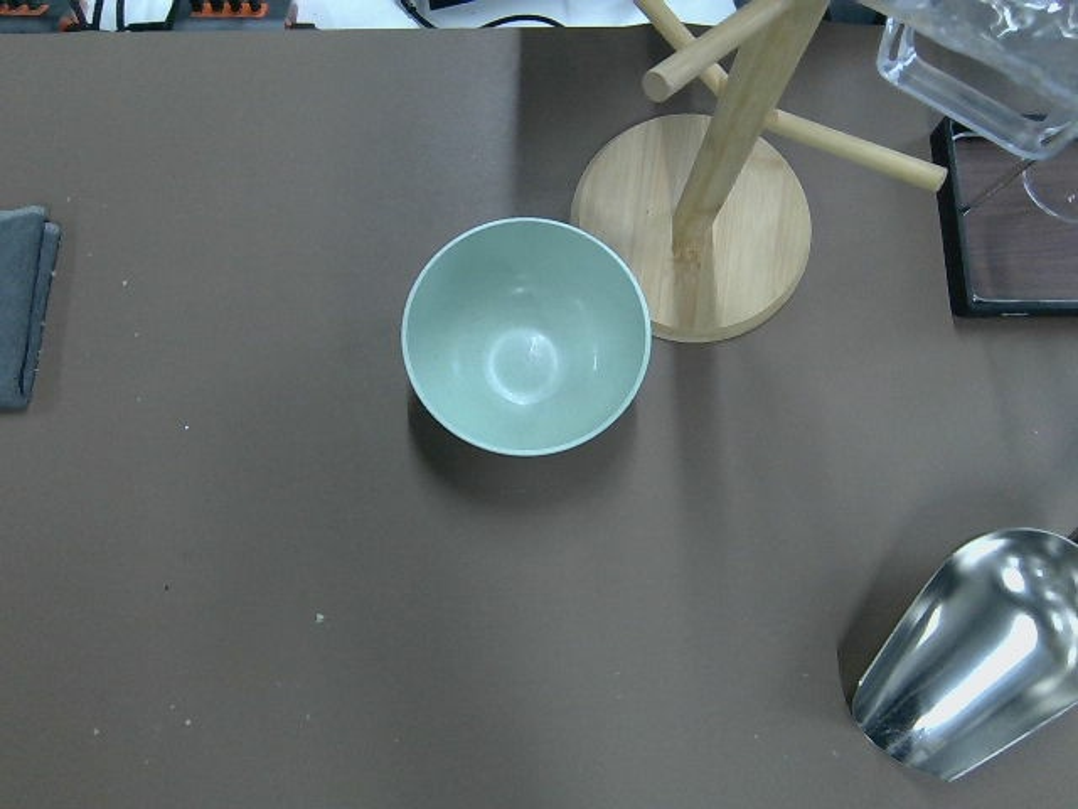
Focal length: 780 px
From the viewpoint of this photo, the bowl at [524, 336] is forty-seven centimetres away.
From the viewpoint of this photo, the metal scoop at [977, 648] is forty-three centimetres away.
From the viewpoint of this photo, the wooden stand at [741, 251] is forty-eight centimetres away.
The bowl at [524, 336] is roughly thirteen centimetres across.
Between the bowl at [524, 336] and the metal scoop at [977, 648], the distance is thirty-one centimetres.
